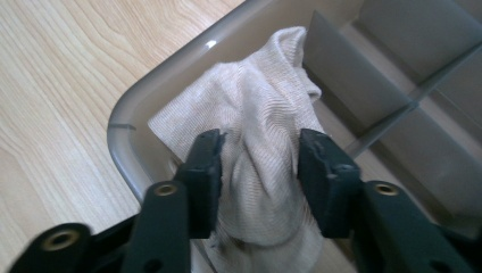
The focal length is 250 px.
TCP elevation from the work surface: 6.1 cm
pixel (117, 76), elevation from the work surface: 0.0 cm
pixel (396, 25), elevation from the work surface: 1.8 cm
